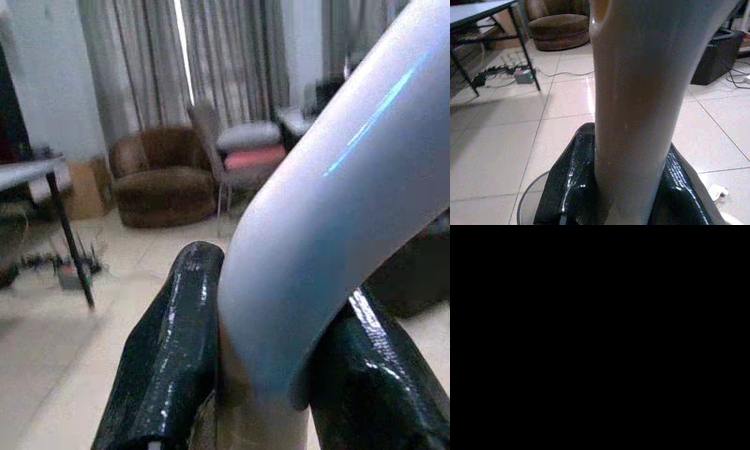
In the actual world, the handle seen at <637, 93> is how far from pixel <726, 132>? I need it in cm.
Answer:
113.1cm
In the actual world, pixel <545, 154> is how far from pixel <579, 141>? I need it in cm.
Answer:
100.4cm
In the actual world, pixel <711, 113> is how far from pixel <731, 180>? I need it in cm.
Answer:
42.2cm
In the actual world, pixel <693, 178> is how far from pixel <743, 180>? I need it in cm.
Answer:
95.1cm
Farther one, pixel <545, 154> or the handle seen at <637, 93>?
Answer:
pixel <545, 154>
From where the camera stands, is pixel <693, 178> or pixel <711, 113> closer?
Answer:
pixel <693, 178>
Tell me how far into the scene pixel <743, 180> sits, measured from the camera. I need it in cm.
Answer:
78.5cm
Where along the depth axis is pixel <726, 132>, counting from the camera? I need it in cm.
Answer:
98.1cm
